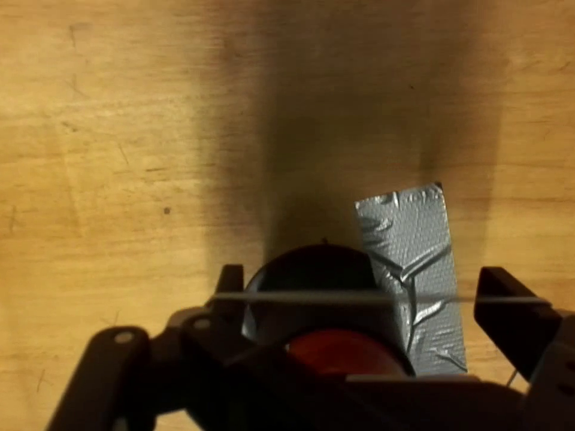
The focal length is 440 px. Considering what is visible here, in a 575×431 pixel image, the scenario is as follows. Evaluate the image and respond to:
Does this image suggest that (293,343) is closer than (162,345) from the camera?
No

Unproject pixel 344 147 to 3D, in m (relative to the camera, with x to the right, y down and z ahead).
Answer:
(0.031, -0.037, 0.238)

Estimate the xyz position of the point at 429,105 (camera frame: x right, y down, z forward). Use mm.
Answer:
(74, -58, 232)

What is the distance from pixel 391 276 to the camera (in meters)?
0.26

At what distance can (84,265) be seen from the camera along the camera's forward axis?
25.7cm

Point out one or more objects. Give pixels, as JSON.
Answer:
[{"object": "thin pale rubber band", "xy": [324, 297]}]

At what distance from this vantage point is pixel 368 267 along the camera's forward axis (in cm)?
25.3

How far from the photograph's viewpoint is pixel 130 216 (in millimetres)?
249

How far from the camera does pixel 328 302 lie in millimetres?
225

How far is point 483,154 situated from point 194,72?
159 mm

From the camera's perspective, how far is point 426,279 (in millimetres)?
260

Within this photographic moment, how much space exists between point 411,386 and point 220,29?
192 millimetres

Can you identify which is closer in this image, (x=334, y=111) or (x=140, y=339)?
(x=140, y=339)

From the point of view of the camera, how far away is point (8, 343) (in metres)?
0.28

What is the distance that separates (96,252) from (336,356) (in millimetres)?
156

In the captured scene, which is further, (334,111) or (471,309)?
(471,309)

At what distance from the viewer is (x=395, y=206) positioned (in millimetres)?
247

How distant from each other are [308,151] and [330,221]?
0.04 metres
